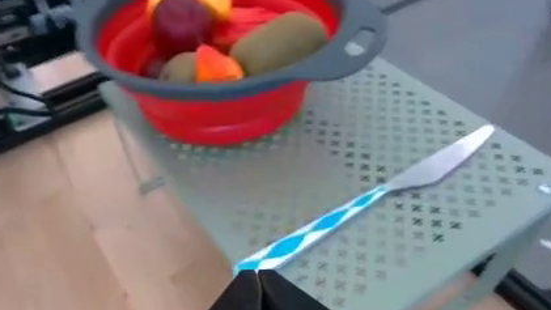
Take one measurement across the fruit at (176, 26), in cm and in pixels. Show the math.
True size ≈ 4.4 cm
Edges: (152, 26), (212, 26)
Size in the image = 212 − 152 = 60 px
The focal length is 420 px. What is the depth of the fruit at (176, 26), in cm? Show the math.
Distance = focal length × true size ÷ size in the image = 420 × 4.4 ÷ 60 = 30.8 cm
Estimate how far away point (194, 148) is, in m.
0.334
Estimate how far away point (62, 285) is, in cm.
44.8
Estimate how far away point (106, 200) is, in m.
0.519
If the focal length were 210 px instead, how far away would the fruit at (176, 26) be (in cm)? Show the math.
Distance = focal length × true size ÷ size in the image = 210 × 4.4 ÷ 60 = 15.4 cm
